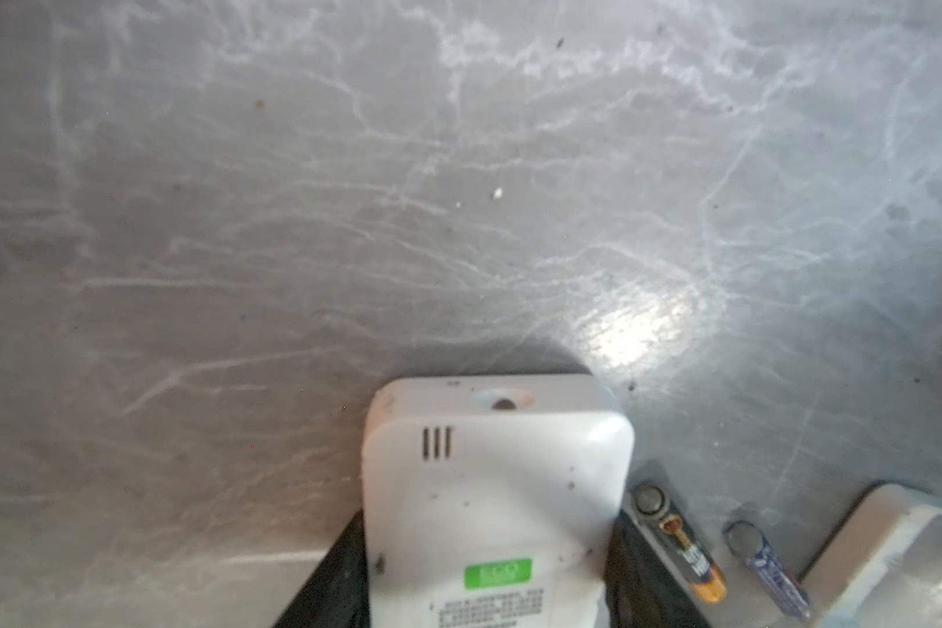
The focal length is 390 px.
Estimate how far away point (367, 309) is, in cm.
8.0
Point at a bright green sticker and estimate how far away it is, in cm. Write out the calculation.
Position in the image: (508, 572)
Edges: (464, 579), (531, 569)
Size in the image = √((531 - 464)² + (579 - 569)²) = 68 px
True size ≈ 1.5 cm
Depth = focal length × true size / size in the image = 390 × 1.5 / 68 = 8.6 cm
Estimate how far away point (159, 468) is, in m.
0.084
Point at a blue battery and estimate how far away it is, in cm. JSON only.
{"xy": [747, 543], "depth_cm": 11.8}
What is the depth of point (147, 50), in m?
0.062
